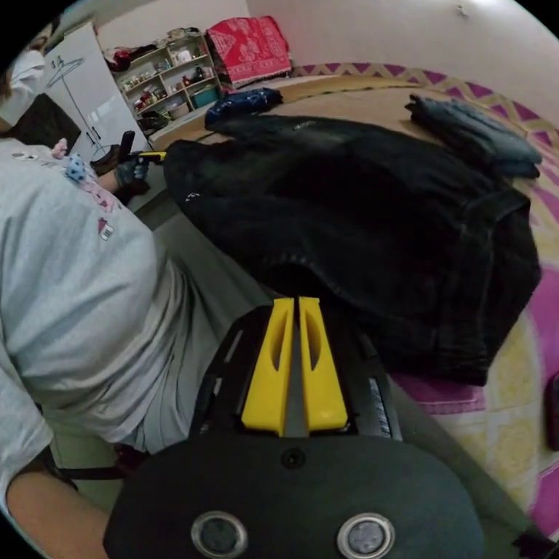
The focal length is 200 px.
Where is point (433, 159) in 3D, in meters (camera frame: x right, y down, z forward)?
(0.276, -0.234, 0.281)

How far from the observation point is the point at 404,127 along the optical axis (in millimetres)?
424

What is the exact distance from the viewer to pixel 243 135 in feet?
1.874

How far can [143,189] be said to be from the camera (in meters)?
2.197

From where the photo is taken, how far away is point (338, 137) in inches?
16.12

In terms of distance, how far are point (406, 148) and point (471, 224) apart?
24.3 centimetres

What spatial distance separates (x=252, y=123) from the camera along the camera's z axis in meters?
0.642

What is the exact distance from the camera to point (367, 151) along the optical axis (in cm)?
33.6

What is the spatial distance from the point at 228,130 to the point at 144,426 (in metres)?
0.884

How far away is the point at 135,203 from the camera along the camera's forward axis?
2.242 metres

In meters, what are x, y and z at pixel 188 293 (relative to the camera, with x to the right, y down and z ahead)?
(-0.186, 0.026, 0.398)

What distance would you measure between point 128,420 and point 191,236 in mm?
473

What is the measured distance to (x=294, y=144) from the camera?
42.8cm

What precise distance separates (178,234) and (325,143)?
1.585ft

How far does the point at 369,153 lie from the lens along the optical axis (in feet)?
1.084

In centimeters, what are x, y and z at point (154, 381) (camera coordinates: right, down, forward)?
(-21.9, 16.8, 29.3)
